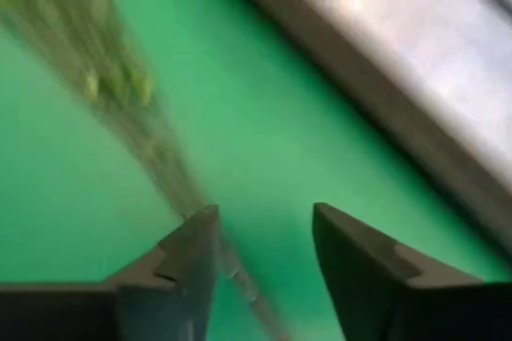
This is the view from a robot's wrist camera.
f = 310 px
The blurred stem seen at (178, 180) is to the right of the end effector, true? Reply YES or NO.
=> NO
What's the along-axis gap between the gripper tips and the blurred stem seen at (178, 180)? I need it in inches. Just the number.
=> 1.0
Vertically, in the tool's frame, how far is it from the tool tip's line to the blurred stem seen at (178, 180)? I need it in inches. Just the number. Use signs: + is down.
=> -0.2
